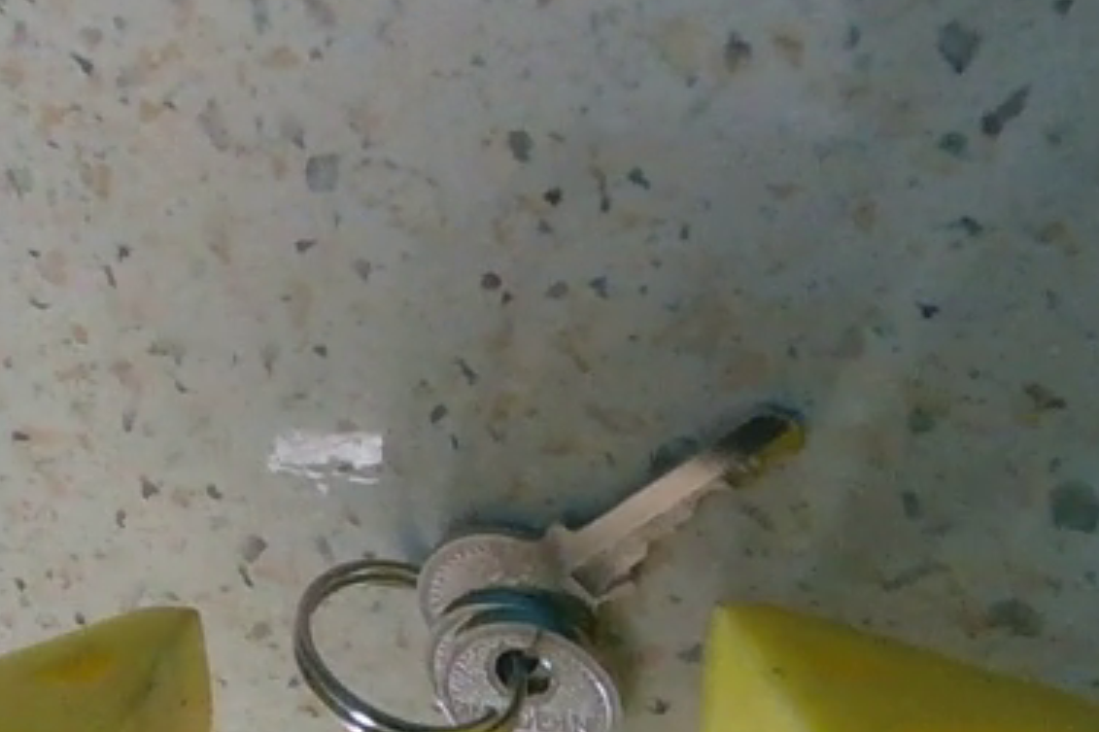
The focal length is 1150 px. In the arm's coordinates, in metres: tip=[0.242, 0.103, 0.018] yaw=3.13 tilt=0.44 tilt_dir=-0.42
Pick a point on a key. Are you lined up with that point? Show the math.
Key: pixel (526, 675)
Spot straight below the gripper: (487, 611)
Offset right in the picture ≈ 0.003 m
Offset up in the picture ≈ -0.006 m
Picture right, in the arm's axes = (cos(yaw), sin(yaw)) = (cos(3.13), sin(3.13)) = (-1.000, 0.012)
Picture up, in the arm's axes = (-sin(yaw), cos(yaw)) = (-0.012, -1.000)
Move = offset right * picture right + offset up * picture up = 0.003 * (-1.000, 0.012) + (-0.006) * (-0.012, -1.000) = (-0.003, 0.006) m
New position = tip + move = (0.242, 0.103) + (-0.003, 0.006) = (0.239, 0.109) m
Distance to move = sqrt((-0.003)^2 + 0.006^2) = 0.007 m
Lined up (within 0.02 m)? 0.007 < 0.02, so yes
